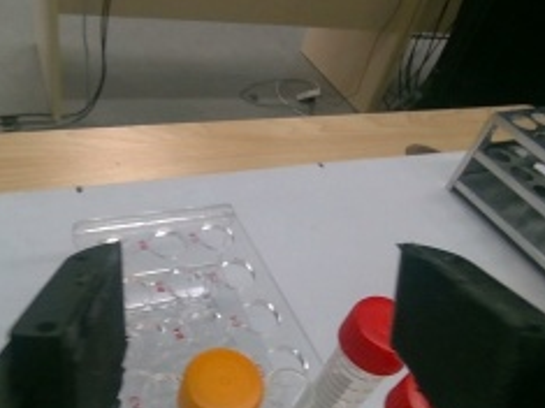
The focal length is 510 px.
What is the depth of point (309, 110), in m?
1.93
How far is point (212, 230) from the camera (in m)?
0.24
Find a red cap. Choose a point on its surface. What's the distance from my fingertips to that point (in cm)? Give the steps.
Where the fingertips would meet: pixel (253, 282), depth ≈ 11.2 cm
Red cap: pixel (367, 325), depth ≈ 13.8 cm
Ahead = object depth - fingertip depth = 13.8 - 11.2 = 2.6 cm
Right of the fingertips ≈ 3.4 cm
Down from the fingertips ≈ 1.2 cm
Distance = sqrt(ahead^2 + right^2 + down^2) = sqrt(2.6^2 + 3.4^2 + 1.2^2) = 4.4 cm
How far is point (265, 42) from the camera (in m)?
2.30
